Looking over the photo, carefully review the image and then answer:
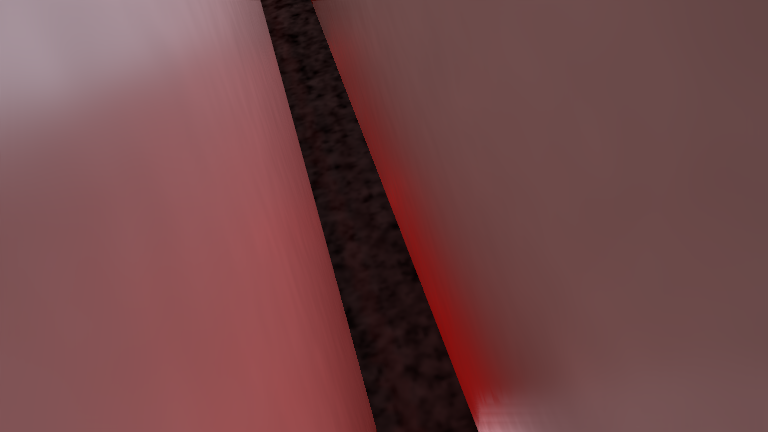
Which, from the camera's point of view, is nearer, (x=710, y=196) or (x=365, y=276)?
(x=710, y=196)

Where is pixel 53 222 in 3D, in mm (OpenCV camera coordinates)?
(-77, 2, 169)

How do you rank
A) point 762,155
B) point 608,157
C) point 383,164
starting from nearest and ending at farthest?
point 762,155, point 608,157, point 383,164

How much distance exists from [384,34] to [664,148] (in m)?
0.801

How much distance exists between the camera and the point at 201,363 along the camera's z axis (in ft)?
0.867

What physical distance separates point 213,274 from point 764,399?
0.236m

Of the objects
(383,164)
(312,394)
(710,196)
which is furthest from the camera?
(383,164)

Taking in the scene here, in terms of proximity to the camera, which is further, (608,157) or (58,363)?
(608,157)

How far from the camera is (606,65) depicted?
33.3 cm

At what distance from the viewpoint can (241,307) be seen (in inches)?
15.00

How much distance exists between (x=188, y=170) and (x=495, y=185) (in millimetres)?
344

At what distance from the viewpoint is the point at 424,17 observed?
723mm

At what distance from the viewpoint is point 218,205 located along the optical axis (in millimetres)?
407

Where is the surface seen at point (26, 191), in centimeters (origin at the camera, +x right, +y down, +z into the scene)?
(-7.9, -0.5, 16.0)

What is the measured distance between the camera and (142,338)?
0.207 meters

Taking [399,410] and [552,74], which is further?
[399,410]

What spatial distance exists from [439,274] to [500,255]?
60.8 cm

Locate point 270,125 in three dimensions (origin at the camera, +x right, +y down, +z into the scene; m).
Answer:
(-0.173, -0.138, 1.109)

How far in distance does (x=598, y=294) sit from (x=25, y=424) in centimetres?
37.2

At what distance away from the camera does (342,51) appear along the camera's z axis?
205.3cm

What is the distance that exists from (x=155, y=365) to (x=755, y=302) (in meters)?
0.211

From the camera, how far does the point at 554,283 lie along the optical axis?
541 mm

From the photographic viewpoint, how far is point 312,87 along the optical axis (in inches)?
99.35
